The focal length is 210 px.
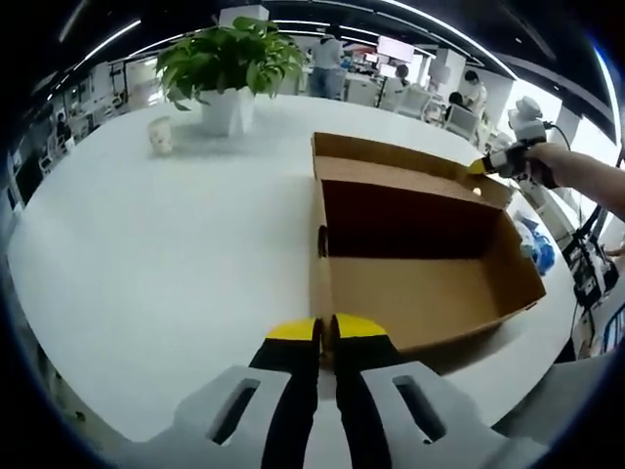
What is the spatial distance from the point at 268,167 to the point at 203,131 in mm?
293

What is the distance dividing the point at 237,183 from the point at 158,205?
0.14 meters

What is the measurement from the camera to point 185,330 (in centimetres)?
15.4

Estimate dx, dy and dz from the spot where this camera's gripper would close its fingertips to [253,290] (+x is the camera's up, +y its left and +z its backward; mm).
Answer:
(-16, 68, -77)

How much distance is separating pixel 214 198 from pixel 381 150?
0.930 feet

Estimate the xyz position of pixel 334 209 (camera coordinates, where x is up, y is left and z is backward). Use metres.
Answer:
(0.019, -0.014, -0.217)

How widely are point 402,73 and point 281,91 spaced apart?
68.46 inches

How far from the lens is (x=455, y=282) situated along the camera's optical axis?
0.749 feet

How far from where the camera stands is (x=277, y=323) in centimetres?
18.2

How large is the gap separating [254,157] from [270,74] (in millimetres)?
190

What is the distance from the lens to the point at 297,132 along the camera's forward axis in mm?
500

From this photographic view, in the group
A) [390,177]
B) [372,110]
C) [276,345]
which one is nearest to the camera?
[276,345]

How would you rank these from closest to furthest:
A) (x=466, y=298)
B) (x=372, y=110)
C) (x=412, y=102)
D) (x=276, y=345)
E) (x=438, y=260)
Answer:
(x=276, y=345) → (x=466, y=298) → (x=438, y=260) → (x=372, y=110) → (x=412, y=102)

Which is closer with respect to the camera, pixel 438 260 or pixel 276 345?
pixel 276 345

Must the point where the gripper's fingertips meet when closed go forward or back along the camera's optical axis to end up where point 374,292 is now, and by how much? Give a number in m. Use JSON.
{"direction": "forward", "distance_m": 0.085}

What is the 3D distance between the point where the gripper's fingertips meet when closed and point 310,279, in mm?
98

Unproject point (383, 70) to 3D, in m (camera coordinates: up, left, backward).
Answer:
(2.413, -0.955, -2.422)

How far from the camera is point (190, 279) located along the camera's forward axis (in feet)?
0.63

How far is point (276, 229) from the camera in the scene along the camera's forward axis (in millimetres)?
265

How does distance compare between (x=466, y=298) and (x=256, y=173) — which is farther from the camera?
(x=256, y=173)

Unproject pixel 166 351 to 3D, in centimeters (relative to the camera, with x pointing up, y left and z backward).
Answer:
(-12.2, 15.2, -13.2)

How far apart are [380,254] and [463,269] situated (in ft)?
0.45

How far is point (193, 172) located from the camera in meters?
0.33

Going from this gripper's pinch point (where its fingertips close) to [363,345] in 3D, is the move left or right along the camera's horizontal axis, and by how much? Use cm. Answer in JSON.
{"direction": "right", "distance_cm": 2.1}

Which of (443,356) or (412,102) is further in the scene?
(412,102)

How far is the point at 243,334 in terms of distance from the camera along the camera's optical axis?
6.59 inches

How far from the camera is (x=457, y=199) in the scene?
0.694ft
